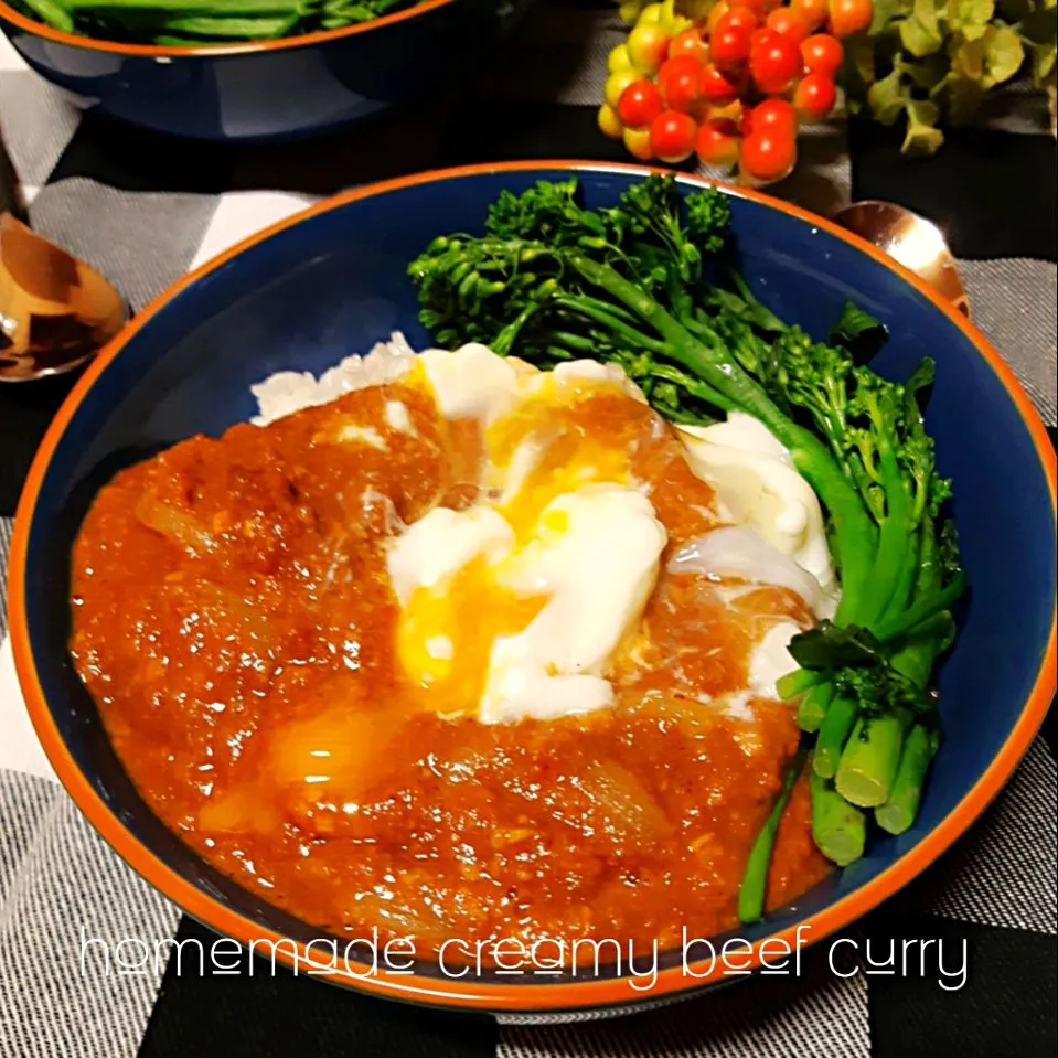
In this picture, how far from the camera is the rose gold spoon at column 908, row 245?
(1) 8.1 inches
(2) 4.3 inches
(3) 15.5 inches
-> 3
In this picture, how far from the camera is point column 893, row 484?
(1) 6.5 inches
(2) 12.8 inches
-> 2
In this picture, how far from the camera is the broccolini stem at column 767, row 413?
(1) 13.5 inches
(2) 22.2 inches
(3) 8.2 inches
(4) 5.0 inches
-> 1
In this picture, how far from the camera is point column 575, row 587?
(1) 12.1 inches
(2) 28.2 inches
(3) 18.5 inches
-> 1
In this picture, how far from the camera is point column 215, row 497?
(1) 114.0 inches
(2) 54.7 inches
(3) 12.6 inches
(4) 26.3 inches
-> 3
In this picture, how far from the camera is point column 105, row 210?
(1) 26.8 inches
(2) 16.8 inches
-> 2
